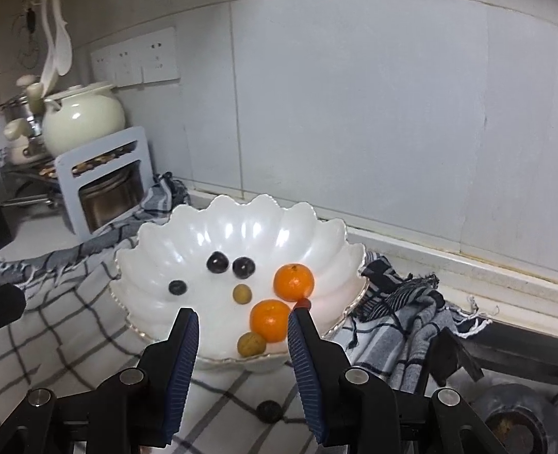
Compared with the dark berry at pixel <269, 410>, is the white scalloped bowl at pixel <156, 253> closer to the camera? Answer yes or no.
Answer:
No.
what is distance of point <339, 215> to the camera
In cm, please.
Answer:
44.7 cm.
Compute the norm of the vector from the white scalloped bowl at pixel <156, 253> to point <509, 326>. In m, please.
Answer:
0.464 m.
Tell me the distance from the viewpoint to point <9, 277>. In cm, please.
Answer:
36.6 cm.
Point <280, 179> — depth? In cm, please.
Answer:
46.3 cm.
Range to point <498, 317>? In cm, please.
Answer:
32.7 cm.
